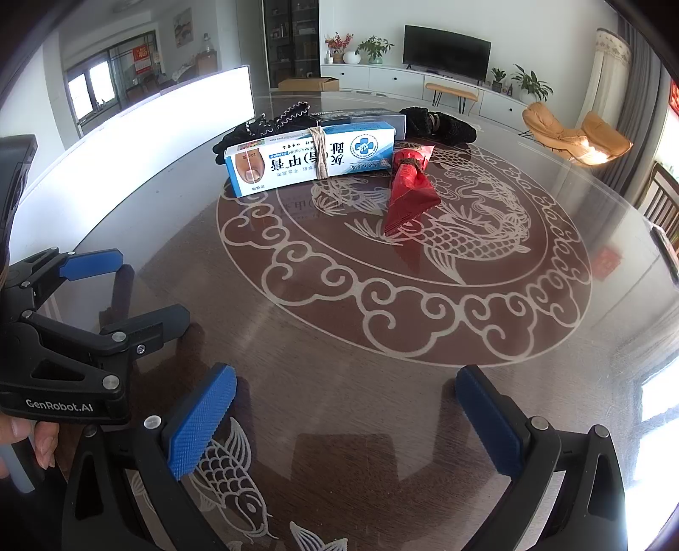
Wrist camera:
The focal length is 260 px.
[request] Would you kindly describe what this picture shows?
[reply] A gripper with blue finger pads faces a glossy dark table decorated with a fish design, holding a few small items, with a bright living room behind it.
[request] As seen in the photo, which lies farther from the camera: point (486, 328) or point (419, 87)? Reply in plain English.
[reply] Farther: point (419, 87)
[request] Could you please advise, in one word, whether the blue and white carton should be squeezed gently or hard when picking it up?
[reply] Gently
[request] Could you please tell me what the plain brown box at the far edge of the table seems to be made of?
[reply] It seems to be made of cardboard.
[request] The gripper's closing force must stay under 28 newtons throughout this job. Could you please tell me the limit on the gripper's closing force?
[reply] The closing force must stay under 28 newtons.
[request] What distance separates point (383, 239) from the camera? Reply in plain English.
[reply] Its depth is about 164 mm.
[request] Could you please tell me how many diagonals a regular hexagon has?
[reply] A regular hexagon has nine diagonals.
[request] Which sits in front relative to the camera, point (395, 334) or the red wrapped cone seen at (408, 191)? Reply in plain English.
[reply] It looks like point (395, 334) is nearer.
